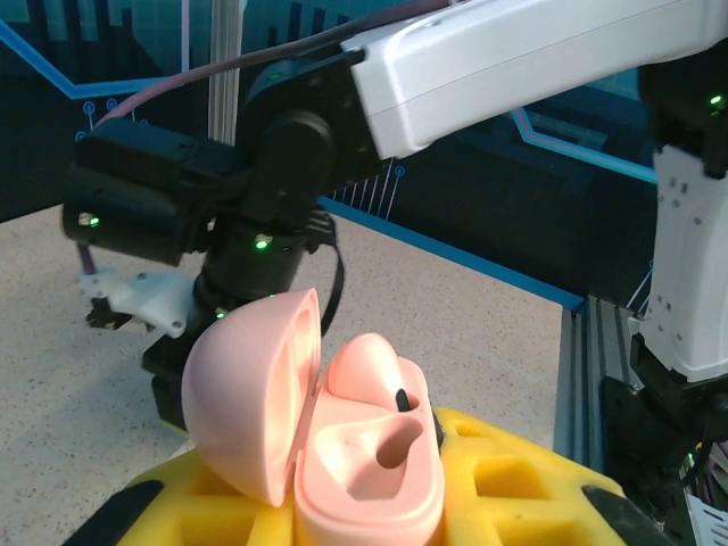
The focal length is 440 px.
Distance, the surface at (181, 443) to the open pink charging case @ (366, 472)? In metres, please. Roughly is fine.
0.35 m
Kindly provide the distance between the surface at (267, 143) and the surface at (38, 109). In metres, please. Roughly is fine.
0.53 m
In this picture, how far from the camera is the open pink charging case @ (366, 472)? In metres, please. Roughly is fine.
0.06 m
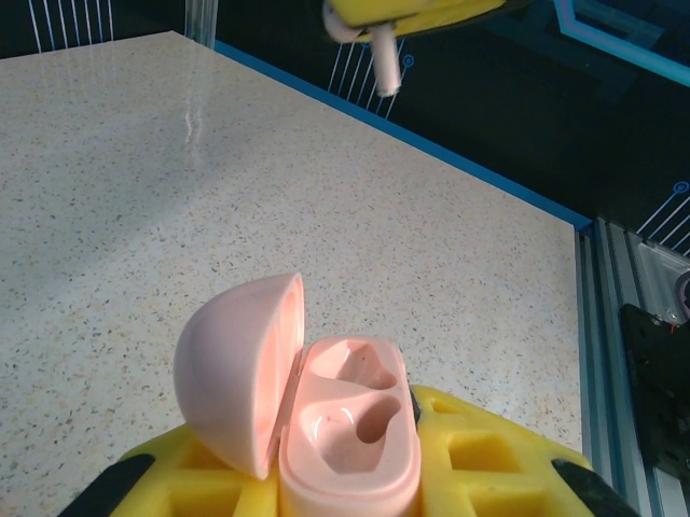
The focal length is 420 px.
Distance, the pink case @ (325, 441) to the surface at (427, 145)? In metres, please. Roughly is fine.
0.65 m
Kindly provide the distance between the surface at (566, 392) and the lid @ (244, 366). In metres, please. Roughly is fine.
0.38 m
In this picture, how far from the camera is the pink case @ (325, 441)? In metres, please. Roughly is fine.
0.06 m
